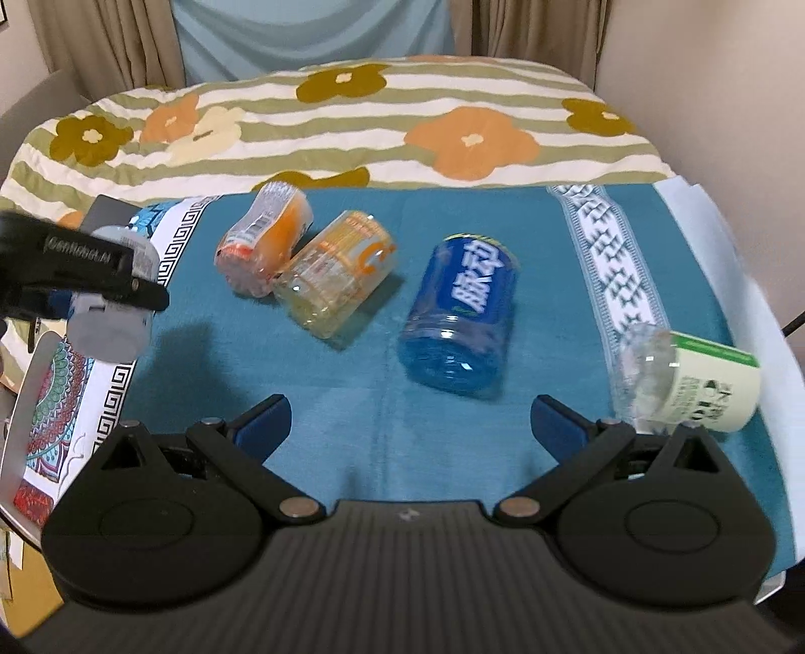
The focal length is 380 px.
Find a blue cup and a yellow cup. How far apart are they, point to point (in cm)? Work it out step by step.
Blue cup: at (461, 311), depth: about 21.0 cm
Yellow cup: at (337, 273), depth: about 24.2 cm
Gap across the image: about 7.9 cm
Depth gap = 24.2 - 21.0 = 3.2 cm
Distance = sqrt(gap across the image^2 + depth gap^2) = sqrt(7.9^2 + 3.2^2) = 8.5 cm
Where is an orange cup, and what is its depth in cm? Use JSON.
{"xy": [264, 241], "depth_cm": 26.7}
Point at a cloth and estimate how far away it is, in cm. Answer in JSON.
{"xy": [312, 403], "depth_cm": 24.7}
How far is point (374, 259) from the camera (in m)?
0.258
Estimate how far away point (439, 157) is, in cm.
71.3
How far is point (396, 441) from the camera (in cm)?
23.1
